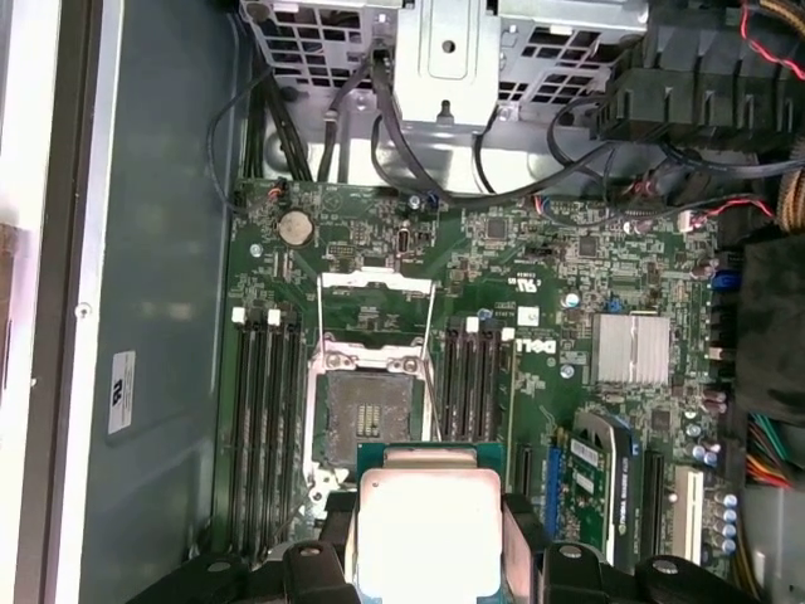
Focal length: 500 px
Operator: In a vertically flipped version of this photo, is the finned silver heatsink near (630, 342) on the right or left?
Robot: right
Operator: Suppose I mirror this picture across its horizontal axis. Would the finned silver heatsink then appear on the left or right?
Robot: right
